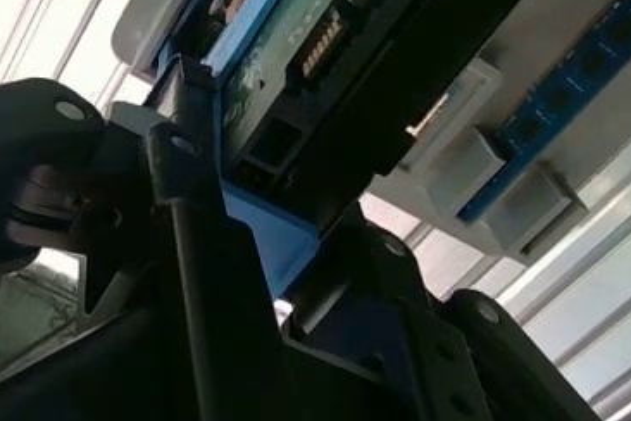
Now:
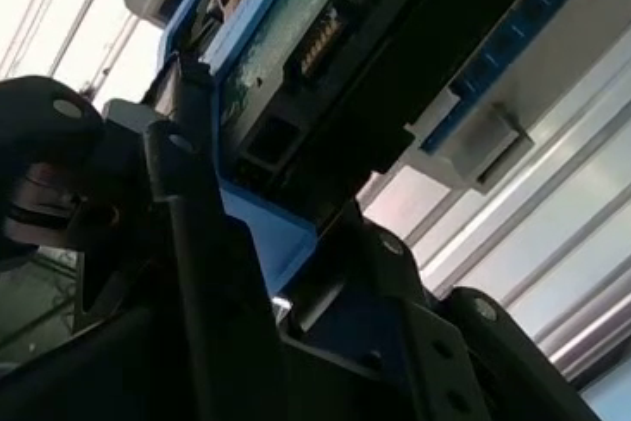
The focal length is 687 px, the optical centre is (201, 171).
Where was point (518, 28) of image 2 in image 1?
[575, 82]
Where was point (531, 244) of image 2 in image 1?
[578, 310]
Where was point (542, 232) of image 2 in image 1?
[591, 297]
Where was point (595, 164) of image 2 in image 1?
out of view
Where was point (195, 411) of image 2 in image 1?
on the gripper
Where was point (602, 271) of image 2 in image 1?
out of view
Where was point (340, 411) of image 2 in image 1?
on the gripper
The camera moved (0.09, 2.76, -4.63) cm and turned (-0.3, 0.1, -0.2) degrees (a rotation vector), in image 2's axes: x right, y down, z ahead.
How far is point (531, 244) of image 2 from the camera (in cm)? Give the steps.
Same point in image 1: (578, 310)
Lens distortion: small
Corrected for the turn = (578, 310) rotated by (0.3, -0.1, 0.2) degrees = (576, 307)
Shift in y = 307 - 244 = 63 px
Pixels from centre = 307 - 171 = 136 px
Depth = (focal length * move down - pixels from centre * move ahead) / shift = (687 * 2.76 - 136 * (-4.63)) / 63 = (1896.12 - (-629.68)) / 63 = 2525.8 / 63 = 40.1 cm
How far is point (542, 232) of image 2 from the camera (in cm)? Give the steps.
Same point in image 1: (591, 297)
Lens distortion: small
Corrected for the turn = (591, 297) rotated by (0.3, -0.1, 0.2) degrees = (589, 295)
Shift in y = 295 - 232 = 63 px
Pixels from centre = 295 - 171 = 124 px
Depth = (focal length * move down - pixels from centre * move ahead) / shift = (687 * 2.76 - 124 * (-4.63)) / 63 = (1896.12 - (-574.12)) / 63 = 2470.24 / 63 = 39.2 cm
